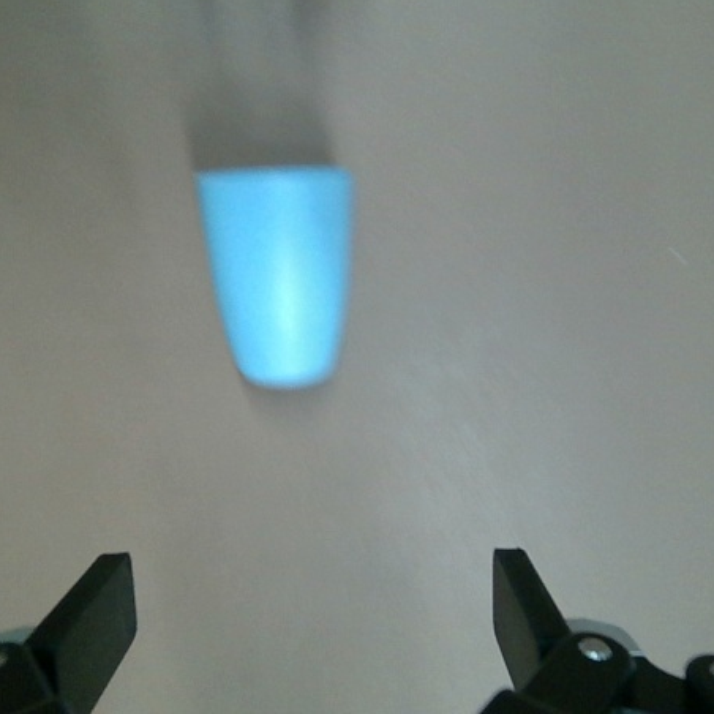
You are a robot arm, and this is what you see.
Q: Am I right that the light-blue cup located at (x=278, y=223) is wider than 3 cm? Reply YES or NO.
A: YES.
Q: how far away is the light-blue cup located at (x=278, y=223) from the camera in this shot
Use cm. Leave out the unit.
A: 28.8
